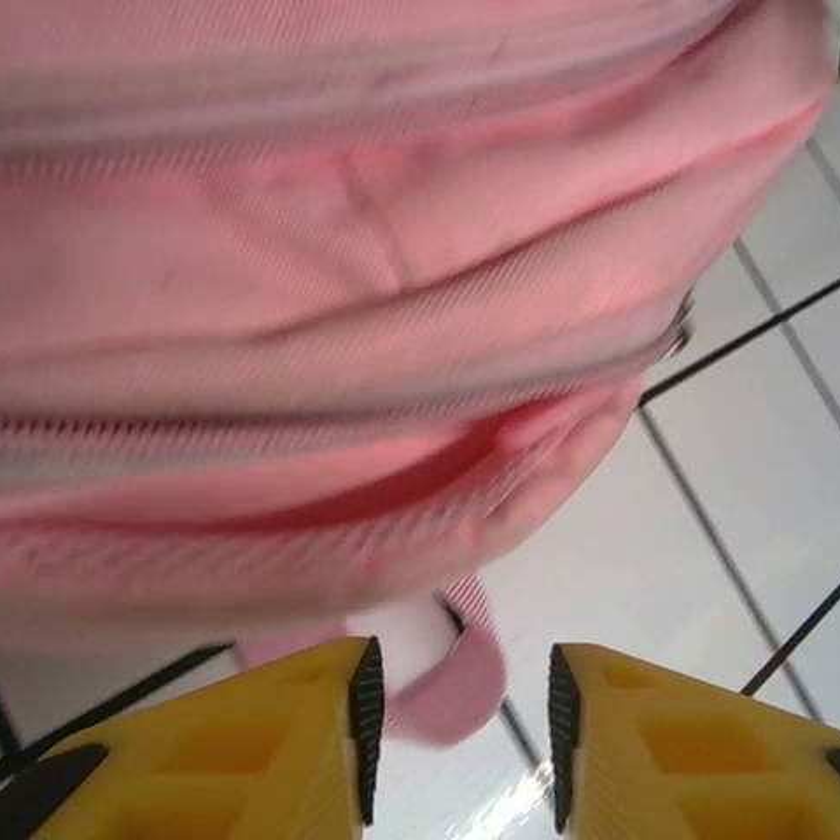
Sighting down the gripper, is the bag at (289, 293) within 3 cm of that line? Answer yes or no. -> no
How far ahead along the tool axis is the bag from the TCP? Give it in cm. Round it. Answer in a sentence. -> Ignoring sideways offset, the bag is ahead of the fingertips along the approach axis by 3 cm.
